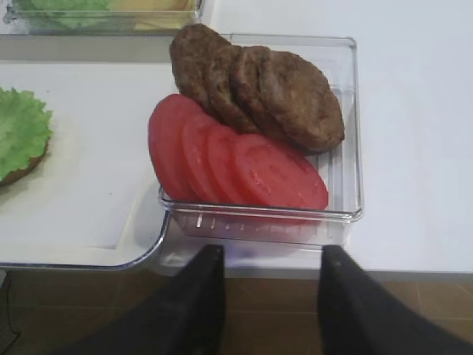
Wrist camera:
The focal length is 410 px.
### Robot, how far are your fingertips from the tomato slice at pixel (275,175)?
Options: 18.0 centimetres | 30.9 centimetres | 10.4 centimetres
18.0 centimetres

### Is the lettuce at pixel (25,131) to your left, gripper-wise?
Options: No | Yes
Yes

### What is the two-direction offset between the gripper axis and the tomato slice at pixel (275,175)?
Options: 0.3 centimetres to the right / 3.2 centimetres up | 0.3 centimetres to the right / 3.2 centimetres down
0.3 centimetres to the right / 3.2 centimetres down

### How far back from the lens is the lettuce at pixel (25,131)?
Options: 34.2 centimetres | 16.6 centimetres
34.2 centimetres

